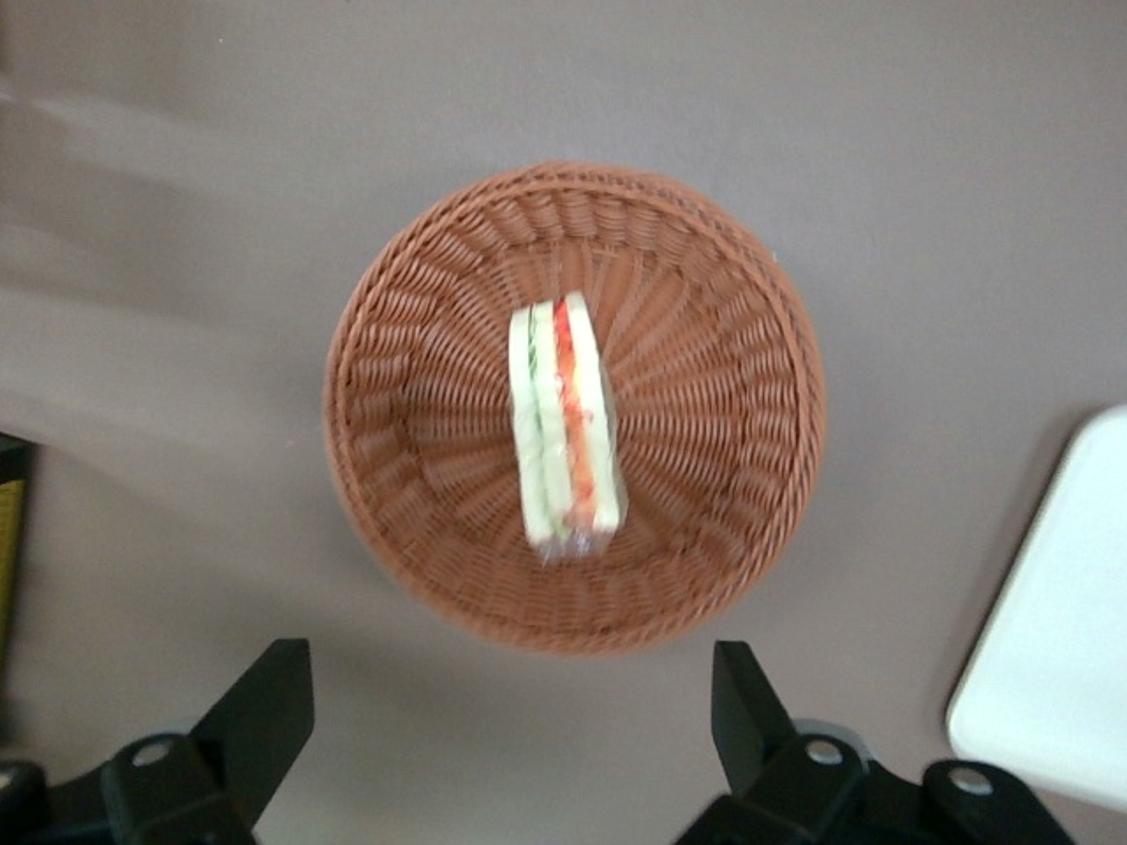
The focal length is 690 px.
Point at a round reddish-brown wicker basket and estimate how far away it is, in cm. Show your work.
Location: (701, 326)
Endpoints: (326, 407), (823, 407)
Apparent size = 823 - 326 = 497 px
True size ~ 28.8 cm
Depth = focal length * true size / apparent size = 690 * 28.8 / 497 = 40.0 cm
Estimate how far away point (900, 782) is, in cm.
10.4
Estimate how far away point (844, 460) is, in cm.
45.3
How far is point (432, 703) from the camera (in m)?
0.500
